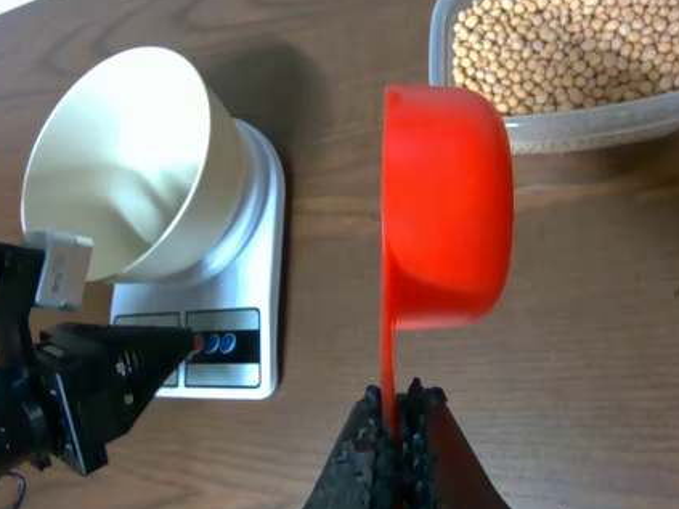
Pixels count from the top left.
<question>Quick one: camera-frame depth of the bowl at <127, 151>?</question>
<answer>428 mm.</answer>
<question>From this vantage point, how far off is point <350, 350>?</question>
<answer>352 mm.</answer>
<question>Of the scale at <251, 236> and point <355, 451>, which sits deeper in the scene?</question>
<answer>The scale at <251, 236>.</answer>
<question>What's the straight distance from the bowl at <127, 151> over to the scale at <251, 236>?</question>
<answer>133 mm.</answer>
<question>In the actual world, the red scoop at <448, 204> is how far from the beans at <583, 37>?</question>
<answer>244 mm.</answer>
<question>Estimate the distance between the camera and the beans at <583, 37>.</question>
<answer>279 mm.</answer>
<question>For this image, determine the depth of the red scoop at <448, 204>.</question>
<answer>96 mm.</answer>
